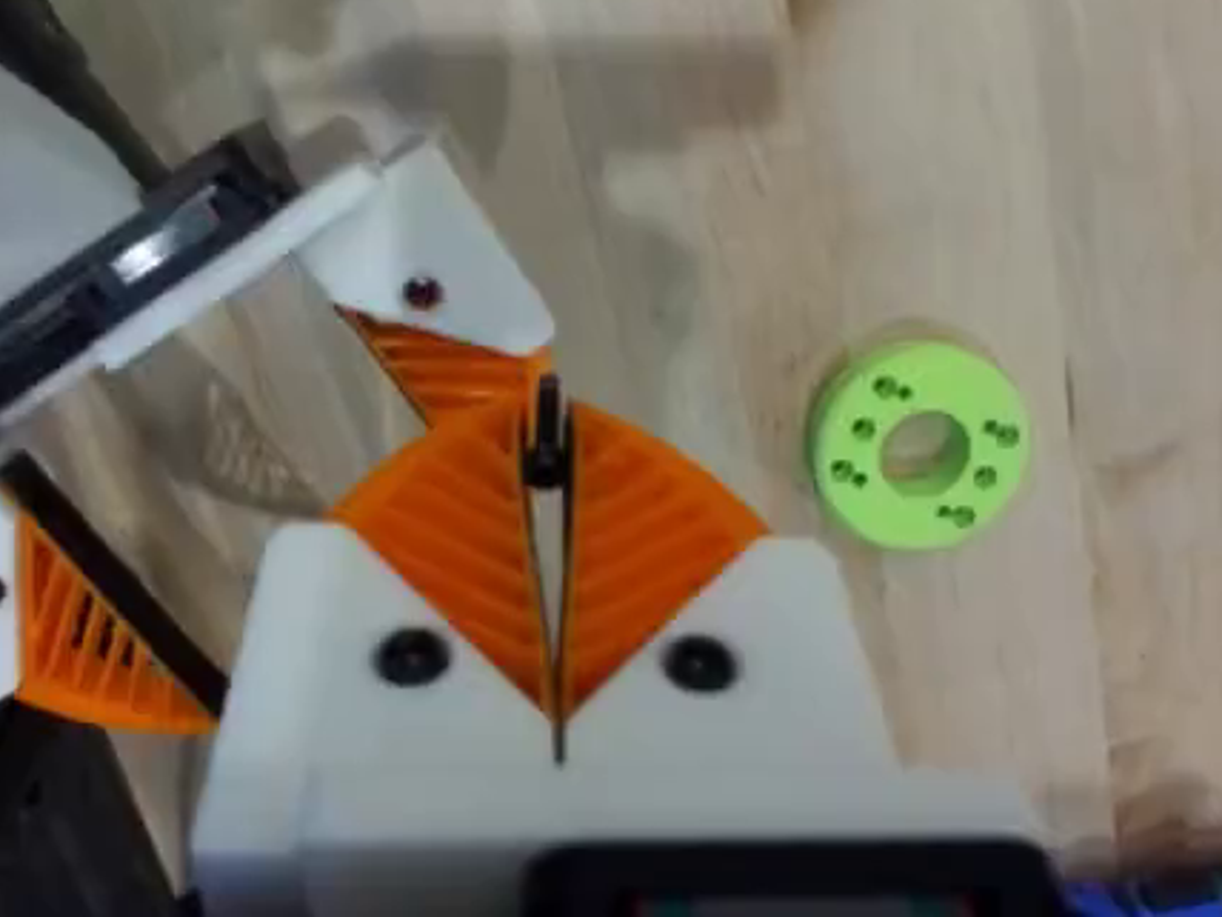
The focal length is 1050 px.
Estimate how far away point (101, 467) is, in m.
0.435
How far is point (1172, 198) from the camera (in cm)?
42.5
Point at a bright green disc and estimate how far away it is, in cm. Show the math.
Location: (912, 501)
Edges: (809, 444), (1029, 444)
Apparent span = 1029 − 809 = 220 px
Physical span ≈ 9.2 cm
Distance from the camera = focal length × physical span / apparent span = 1050 × 9.2 / 220 = 43.9 cm
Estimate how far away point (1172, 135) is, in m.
0.418
